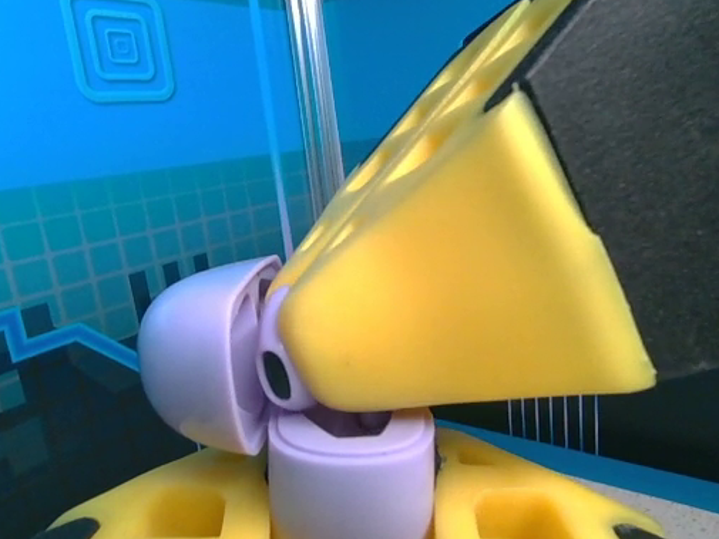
range to the spot at pixel (120,88)	575 mm.
the spot at pixel (32,118) depth from viewpoint	508 mm.
the spot at pixel (120,88) / the spot at pixel (274,248) distance	282 mm.
3D dist the spot at pixel (701,455) to the spot at pixel (32,118)	776 mm.
